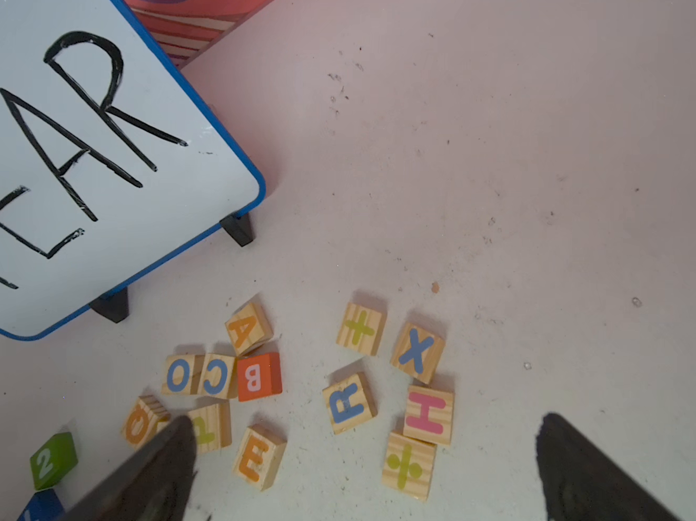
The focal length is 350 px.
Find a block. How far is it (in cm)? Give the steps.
Pixel: (346, 397)
Opposite edges: (328, 411), (370, 394)
Span in the image = sqrt((370 - 328)^2 + (411 - 394)^2) = 45 px
Actual span ≈ 3.3 cm
Depth = focal length * actual span / span in the image = 350 * 3.3 / 45 = 25.7 cm
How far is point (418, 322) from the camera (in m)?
0.27
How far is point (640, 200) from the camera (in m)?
0.25
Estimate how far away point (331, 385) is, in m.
0.26
